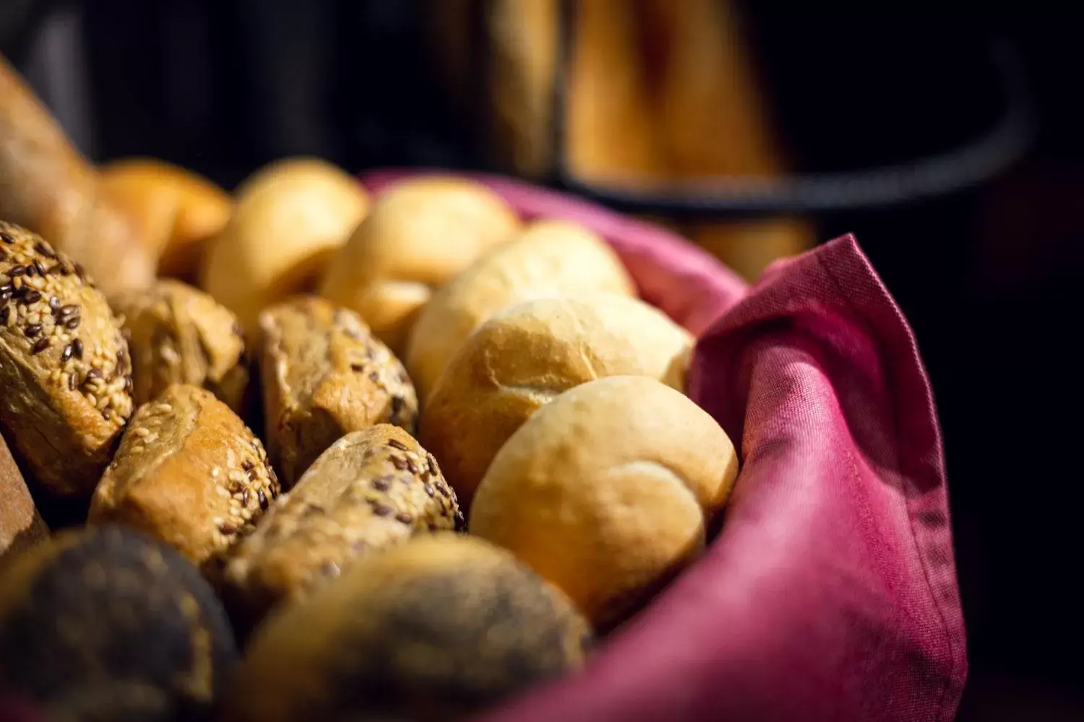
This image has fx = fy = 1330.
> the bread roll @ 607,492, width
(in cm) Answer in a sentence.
Edge to edge, the bread roll @ 607,492 spans 7.8 cm.
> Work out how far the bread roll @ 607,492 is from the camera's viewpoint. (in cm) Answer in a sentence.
Looking through the camera, the bread roll @ 607,492 is about 41.4 cm away.
